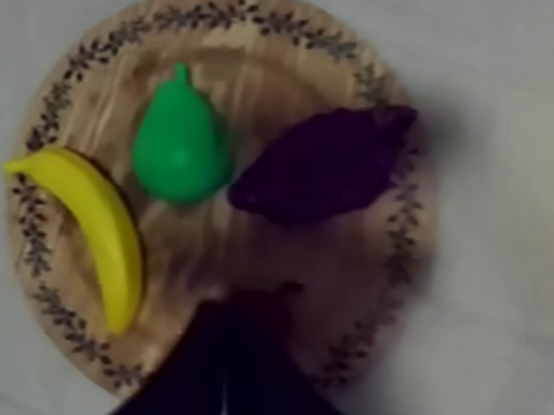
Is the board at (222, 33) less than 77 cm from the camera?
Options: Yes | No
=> Yes
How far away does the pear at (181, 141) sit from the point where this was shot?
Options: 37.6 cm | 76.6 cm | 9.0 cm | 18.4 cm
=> 37.6 cm
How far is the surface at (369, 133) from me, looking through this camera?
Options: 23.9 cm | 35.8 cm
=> 35.8 cm
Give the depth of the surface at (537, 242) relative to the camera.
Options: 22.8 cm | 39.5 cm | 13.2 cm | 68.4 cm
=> 39.5 cm
